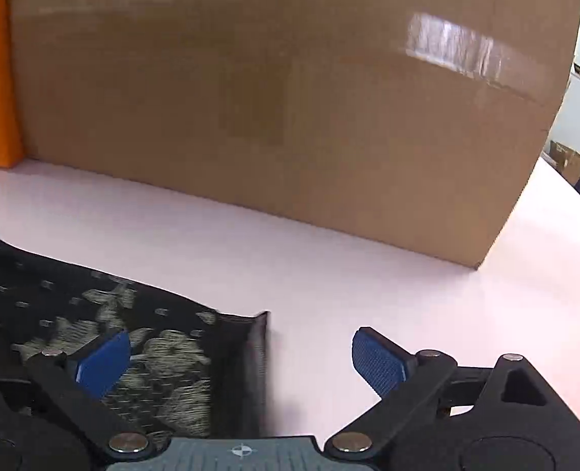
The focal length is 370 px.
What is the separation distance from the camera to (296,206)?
225mm

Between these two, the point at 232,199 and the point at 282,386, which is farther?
the point at 232,199

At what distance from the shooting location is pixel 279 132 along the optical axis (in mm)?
207

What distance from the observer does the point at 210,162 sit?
8.69 inches

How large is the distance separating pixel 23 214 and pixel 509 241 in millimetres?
340

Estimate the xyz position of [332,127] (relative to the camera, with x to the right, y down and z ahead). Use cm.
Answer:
(2.4, -5.8, 20.0)

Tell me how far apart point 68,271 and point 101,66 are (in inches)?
5.03

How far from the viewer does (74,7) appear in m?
0.17

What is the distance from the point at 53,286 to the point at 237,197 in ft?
0.39

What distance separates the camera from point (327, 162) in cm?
21.2

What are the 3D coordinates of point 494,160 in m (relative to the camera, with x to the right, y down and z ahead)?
(0.118, -0.043, 0.194)

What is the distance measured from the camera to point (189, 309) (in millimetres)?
160

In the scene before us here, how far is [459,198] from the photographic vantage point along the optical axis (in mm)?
210

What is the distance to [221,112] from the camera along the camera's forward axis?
205 millimetres

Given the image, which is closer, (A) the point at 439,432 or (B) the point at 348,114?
(A) the point at 439,432

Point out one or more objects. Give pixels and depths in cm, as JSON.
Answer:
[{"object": "large cardboard box", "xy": [277, 80], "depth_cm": 19.0}]

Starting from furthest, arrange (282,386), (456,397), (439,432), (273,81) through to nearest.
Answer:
(273,81) > (282,386) > (456,397) > (439,432)

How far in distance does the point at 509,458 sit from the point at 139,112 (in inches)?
9.25
